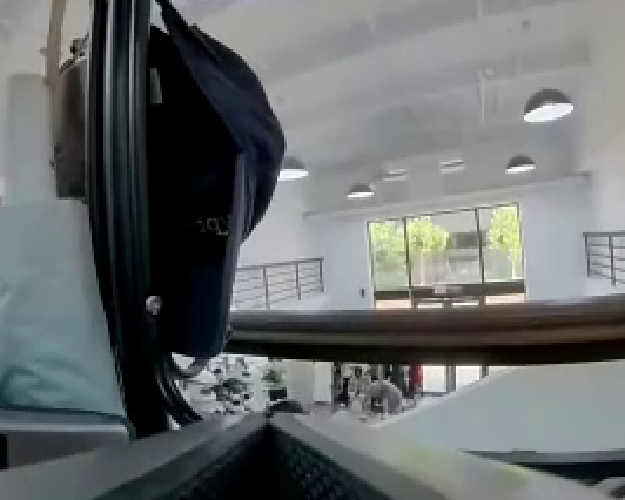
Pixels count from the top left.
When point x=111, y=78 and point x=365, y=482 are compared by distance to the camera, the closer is point x=365, y=482.
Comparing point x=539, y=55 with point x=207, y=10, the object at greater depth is point x=539, y=55.
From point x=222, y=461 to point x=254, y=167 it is 197 mm.
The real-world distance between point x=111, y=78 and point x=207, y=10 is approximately 3849 mm.
